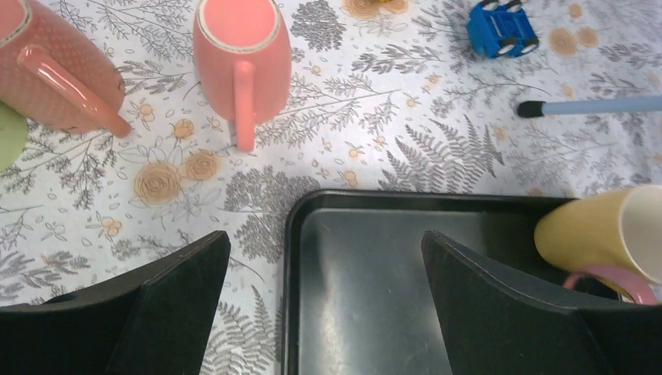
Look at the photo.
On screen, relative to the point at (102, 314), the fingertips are higher.
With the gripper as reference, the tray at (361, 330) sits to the right.
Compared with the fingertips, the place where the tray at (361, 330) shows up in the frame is lower.
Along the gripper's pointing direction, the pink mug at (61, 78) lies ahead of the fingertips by 12.1 cm.
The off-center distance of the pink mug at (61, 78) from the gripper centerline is 18.2 cm left.
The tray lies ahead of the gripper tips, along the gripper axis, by 1.9 cm.
